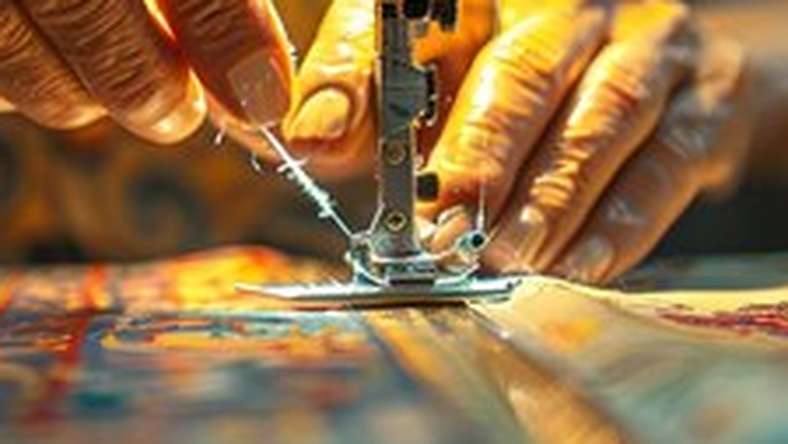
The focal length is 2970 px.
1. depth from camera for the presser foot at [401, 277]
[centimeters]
48.8 cm.
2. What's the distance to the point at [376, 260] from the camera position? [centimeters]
49.1 cm.
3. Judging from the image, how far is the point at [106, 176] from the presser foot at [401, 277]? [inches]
6.7 in.
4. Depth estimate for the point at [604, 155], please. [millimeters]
538 mm.
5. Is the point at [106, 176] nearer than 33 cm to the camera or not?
No.
